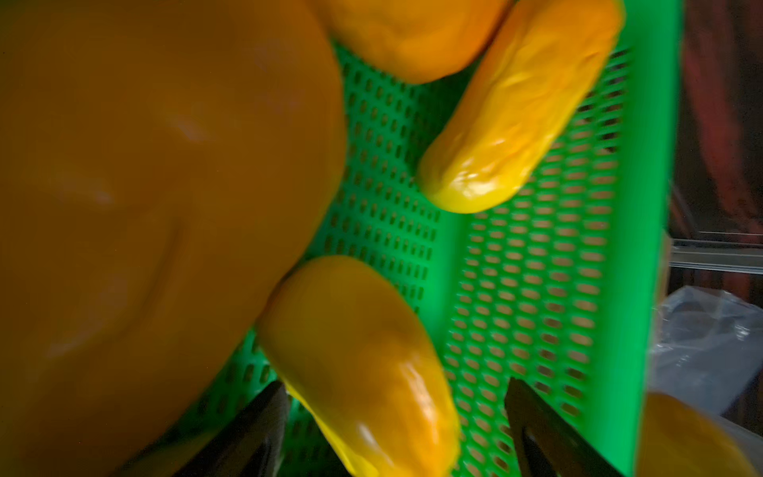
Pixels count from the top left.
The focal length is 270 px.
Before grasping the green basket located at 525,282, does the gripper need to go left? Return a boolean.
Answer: False
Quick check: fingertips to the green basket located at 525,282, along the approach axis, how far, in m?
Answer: Approximately 0.060m
